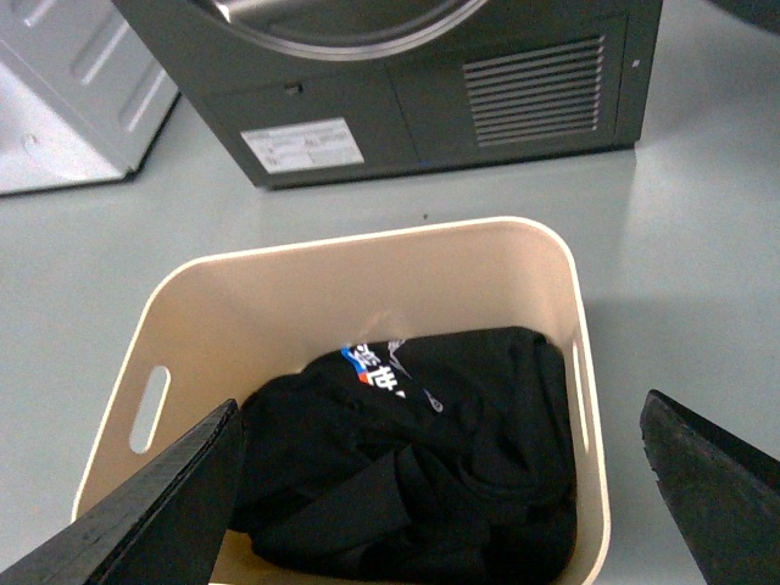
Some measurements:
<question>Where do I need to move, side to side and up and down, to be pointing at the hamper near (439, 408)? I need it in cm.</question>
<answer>Right by 3.9 cm, down by 26.2 cm</answer>
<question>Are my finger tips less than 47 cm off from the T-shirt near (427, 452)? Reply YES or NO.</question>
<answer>YES</answer>
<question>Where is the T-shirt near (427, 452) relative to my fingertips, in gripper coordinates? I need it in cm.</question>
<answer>Right by 2.5 cm, down by 27.5 cm, forward by 23.8 cm</answer>
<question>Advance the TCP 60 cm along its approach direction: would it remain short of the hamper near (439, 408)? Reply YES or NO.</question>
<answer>NO</answer>
